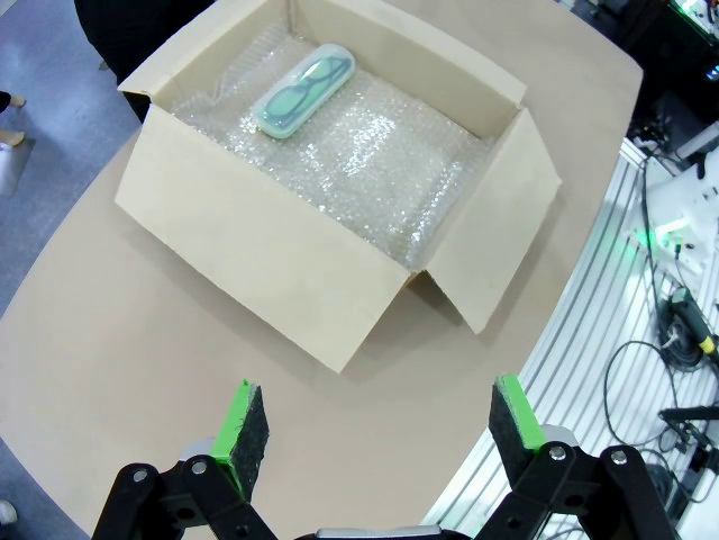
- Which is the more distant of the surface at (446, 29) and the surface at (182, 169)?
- I think the surface at (446, 29).
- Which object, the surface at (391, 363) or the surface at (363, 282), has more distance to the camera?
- It's the surface at (391, 363).
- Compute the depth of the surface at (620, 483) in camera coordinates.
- Close to 8.0 centimetres.
